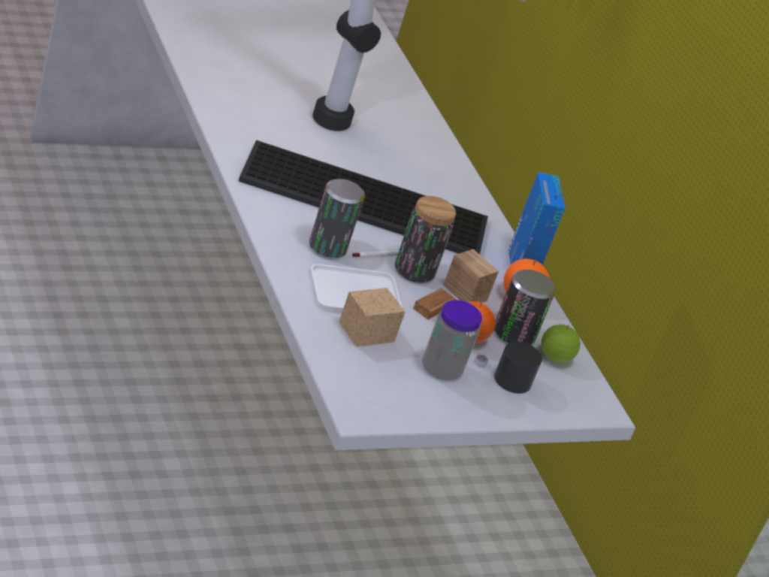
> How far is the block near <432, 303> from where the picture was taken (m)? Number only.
3.01
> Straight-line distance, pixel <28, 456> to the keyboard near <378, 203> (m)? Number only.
0.86
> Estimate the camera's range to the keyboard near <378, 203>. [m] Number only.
3.20
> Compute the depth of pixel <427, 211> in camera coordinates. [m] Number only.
3.00
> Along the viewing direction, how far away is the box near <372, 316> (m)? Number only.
2.86
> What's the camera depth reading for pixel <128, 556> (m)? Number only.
3.36
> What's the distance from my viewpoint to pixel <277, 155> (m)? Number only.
3.24
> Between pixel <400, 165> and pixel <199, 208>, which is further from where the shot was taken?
pixel <199, 208>
